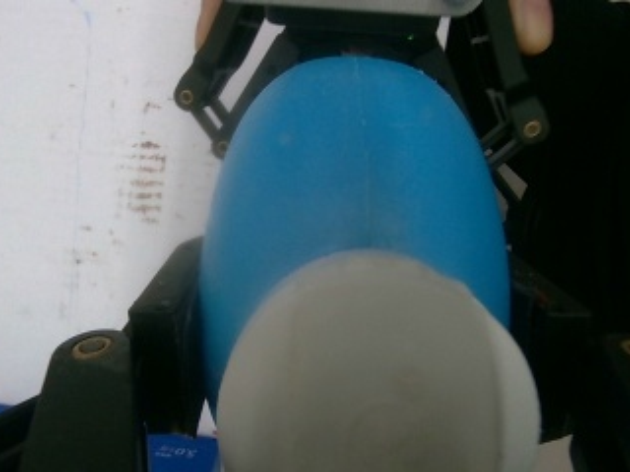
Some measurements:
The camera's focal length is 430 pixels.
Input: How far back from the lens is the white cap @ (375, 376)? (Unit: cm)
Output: 5.3 centimetres
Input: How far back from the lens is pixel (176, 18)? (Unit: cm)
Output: 35.9 centimetres
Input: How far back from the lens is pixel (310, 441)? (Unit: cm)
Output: 5.3 centimetres
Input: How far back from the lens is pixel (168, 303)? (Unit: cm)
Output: 7.2 centimetres
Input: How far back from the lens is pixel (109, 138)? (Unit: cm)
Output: 36.9 centimetres
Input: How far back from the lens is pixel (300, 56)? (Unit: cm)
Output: 15.5 centimetres
